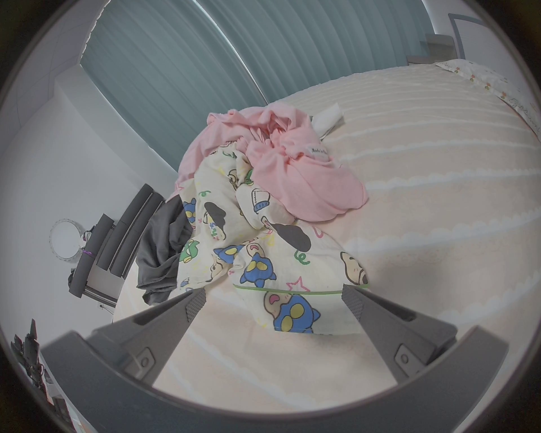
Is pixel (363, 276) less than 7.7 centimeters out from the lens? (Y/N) N
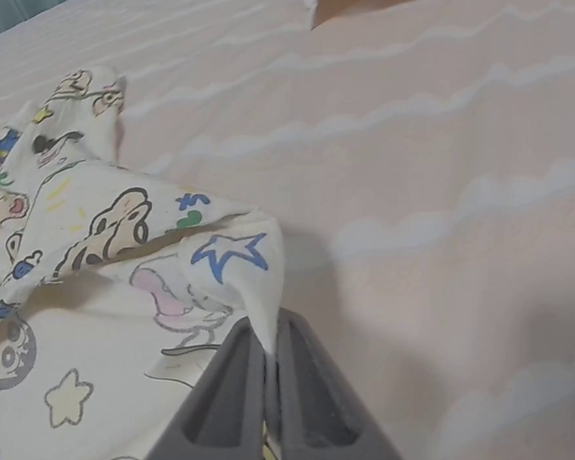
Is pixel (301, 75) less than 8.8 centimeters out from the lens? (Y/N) N
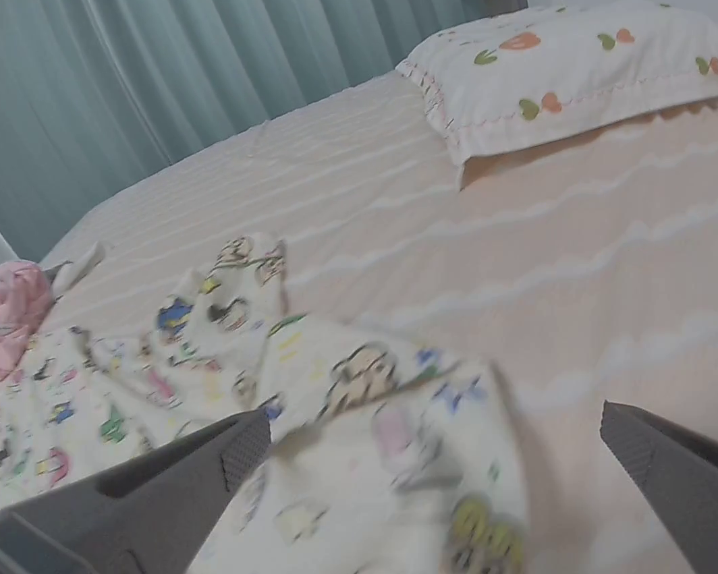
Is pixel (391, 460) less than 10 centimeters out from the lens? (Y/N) N
